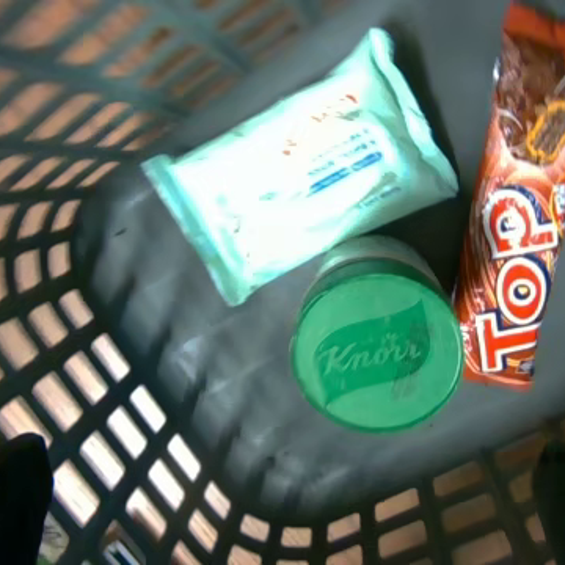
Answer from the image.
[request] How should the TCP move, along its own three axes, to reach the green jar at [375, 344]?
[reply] 33 mm right; 31 mm down; 89 mm forward
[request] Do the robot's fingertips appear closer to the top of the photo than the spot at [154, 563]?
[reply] Yes
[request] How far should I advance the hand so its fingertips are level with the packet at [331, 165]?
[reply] 166 mm
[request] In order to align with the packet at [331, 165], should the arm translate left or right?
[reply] Right
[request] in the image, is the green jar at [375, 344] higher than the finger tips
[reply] Yes
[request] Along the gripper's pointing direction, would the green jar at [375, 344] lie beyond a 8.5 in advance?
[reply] No
